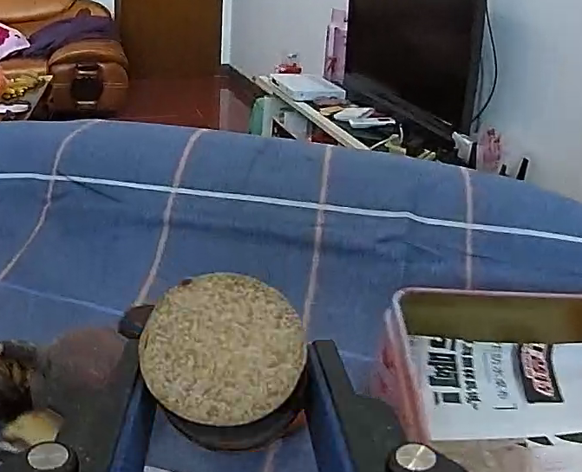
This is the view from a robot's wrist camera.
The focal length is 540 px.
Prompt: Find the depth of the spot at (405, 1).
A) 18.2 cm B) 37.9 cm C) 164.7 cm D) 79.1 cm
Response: C

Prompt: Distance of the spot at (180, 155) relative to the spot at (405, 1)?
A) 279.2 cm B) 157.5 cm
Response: B

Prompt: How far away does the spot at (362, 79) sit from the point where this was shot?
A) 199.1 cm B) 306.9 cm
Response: A

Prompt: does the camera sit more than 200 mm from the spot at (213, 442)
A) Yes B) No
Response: B

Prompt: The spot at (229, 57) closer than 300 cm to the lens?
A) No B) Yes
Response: A

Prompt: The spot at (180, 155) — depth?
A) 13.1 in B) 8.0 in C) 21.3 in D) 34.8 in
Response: A

